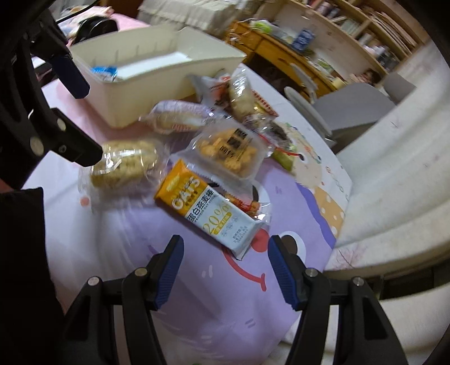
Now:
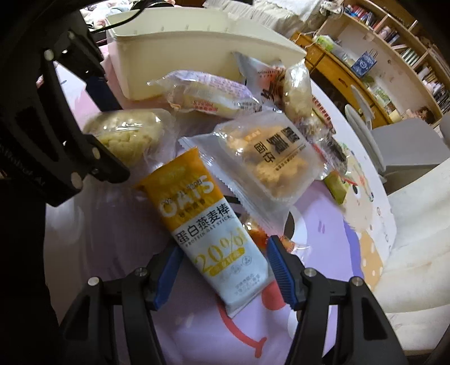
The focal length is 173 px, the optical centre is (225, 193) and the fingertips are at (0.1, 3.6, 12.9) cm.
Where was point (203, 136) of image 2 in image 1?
[184, 151]
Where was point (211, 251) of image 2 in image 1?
[211, 219]
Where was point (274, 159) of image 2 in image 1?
[235, 154]
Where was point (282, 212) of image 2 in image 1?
[248, 186]
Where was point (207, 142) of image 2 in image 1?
[188, 154]
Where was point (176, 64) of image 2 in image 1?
[150, 96]
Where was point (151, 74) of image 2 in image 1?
[132, 108]
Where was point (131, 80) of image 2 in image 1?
[117, 115]
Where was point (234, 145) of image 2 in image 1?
[206, 152]
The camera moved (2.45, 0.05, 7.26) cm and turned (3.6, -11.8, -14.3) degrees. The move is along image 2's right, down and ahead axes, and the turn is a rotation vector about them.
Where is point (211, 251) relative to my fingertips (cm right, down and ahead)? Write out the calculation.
Same point in image 1: (211, 219)
Lens distortion: small
Corrected for the turn = (211, 219) rotated by (-3.6, 11.8, 14.3) degrees = (239, 230)
Disparity in x = 239 - 211 = 28 px
Pixels from centre = 239 - 225 = 14 px
Depth = (focal length · move right - pixels from centre · move ahead) / disparity = (173 · 2.45 - 14 · 7.26) / 28 = (423.85 - 101.64) / 28 = 322.21 / 28 = 11.5 cm
Right of the camera ≈ -1.0 cm
Down from the camera ≈ 4.0 cm
From the fingertips = (right, down, depth) - fingertips = (-1.0, 4.0, 11.5) - (0.1, 3.6, 12.9) = (-1.1, 0.4, -1.4) cm
Between the fingers? yes
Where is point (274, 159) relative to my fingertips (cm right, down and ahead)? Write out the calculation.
Same point in image 1: (235, 154)
Lens distortion: small
Corrected for the turn = (235, 154) rotated by (-3.6, 11.8, 14.3) degrees = (279, 172)
Disparity in y = 172 - 159 = 13 px
Pixels from centre = 172 - 193 = -21 px
Depth = (focal length · move down - pixels from centre · move ahead) / disparity = (173 · 0.05 - (-21) · 7.26) / 13 = (8.65 - (-152.46)) / 13 = 161.11 / 13 = 12.4 cm
Right of the camera ≈ 3.7 cm
Down from the camera ≈ -2.6 cm
From the fingertips = (right, down, depth) - fingertips = (3.7, -2.6, 12.4) - (0.1, 3.6, 12.9) = (3.6, -6.2, -0.5) cm
Between the fingers? no
